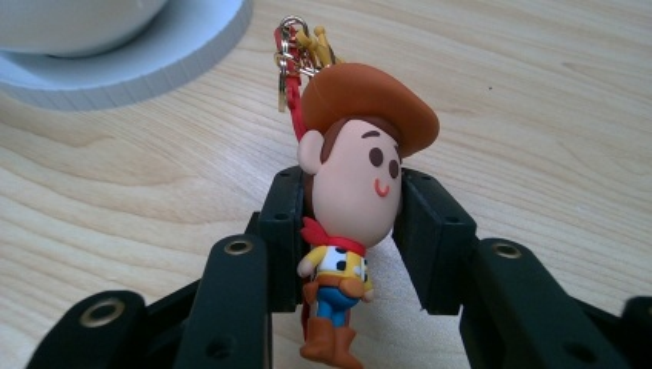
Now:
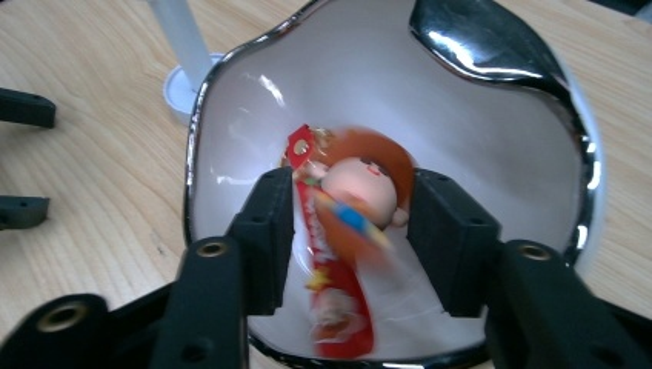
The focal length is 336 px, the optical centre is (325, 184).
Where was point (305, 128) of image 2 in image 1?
out of view
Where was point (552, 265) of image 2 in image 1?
on the gripper
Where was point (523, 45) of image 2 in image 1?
out of view
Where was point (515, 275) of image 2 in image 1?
on the gripper
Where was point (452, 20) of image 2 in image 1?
out of view
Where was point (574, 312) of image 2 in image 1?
on the gripper
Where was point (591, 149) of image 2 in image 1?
out of view
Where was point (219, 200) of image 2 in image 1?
out of view
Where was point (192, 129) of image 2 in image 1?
out of view
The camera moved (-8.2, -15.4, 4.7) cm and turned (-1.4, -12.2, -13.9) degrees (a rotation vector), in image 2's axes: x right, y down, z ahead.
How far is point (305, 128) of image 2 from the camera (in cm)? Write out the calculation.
In image 1: out of view, so can't triangulate
Depth by eye ~ 16.0 cm
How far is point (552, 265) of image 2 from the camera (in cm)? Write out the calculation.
In image 1: it moves with the camera, so can't triangulate
Depth by eye ~ 6.3 cm
